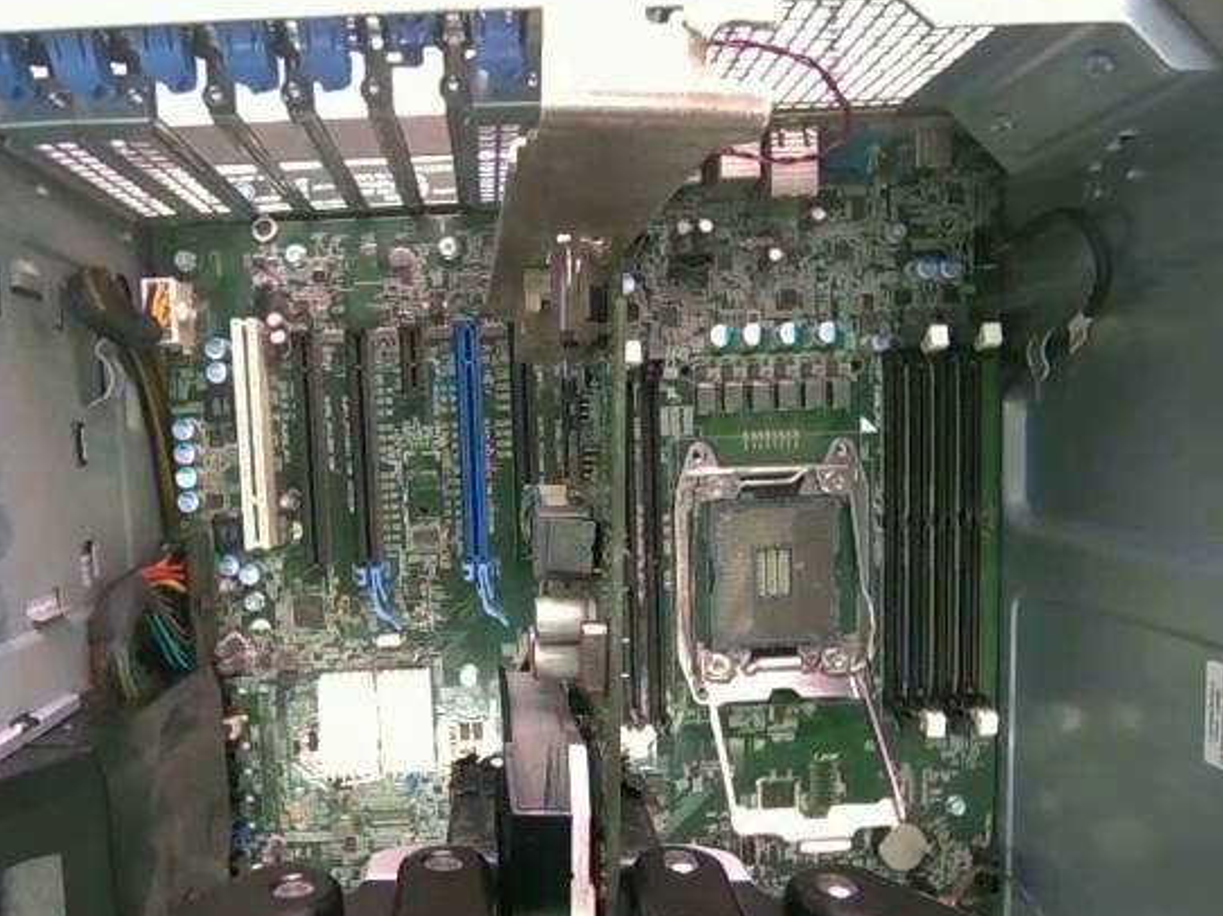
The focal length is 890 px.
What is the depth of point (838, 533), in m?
0.347
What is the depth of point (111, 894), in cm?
23.7
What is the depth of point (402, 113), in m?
0.236
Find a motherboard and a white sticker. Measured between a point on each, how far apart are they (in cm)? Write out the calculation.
Motherboard: pixel (400, 463), depth: about 34.3 cm
White sticker: pixel (1212, 666), depth: about 24.6 cm
Difference across the image: about 24.6 cm
Depth difference = 34.3 - 24.6 = 9.7 cm
Total distance = sqrt(difference across the image^2 + depth difference^2) = sqrt(24.6^2 + 9.7^2) = 26.4 cm
